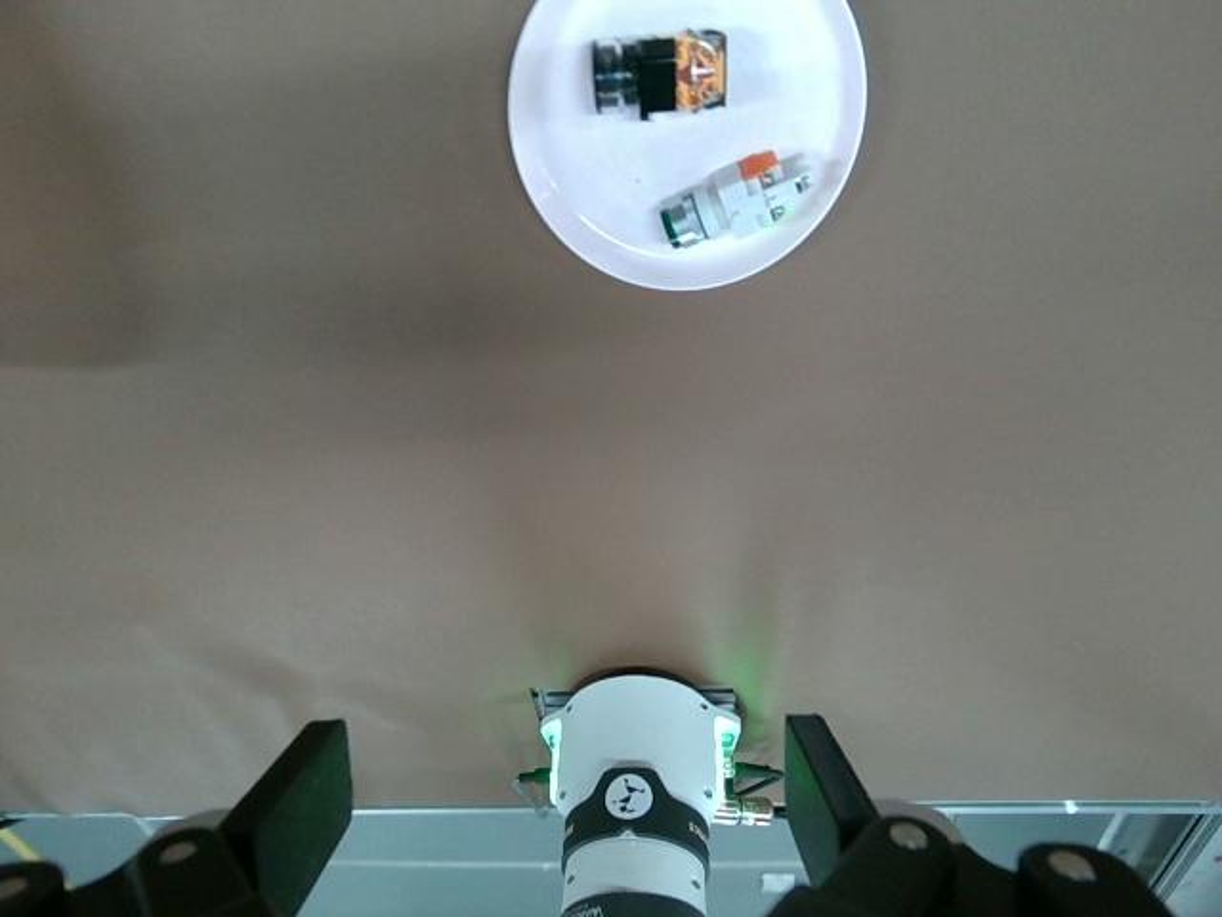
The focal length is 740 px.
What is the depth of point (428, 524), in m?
0.58
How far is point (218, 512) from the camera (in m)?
0.58
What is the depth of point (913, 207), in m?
0.42
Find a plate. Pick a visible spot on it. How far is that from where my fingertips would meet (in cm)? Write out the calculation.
Where the fingertips would meet: at (566, 730), depth ≈ 16.4 cm
Plate: at (600, 172), depth ≈ 41.4 cm
Ahead = object depth − fingertip depth = 41.4 − 16.4 = 25.0 cm
Right of the fingertips ≈ 0.3 cm
Down from the fingertips ≈ -22.2 cm
Distance = √(ahead² + right² + down²) = √(25.0² + 0.3² + (-22.2)²) = 33.4 cm
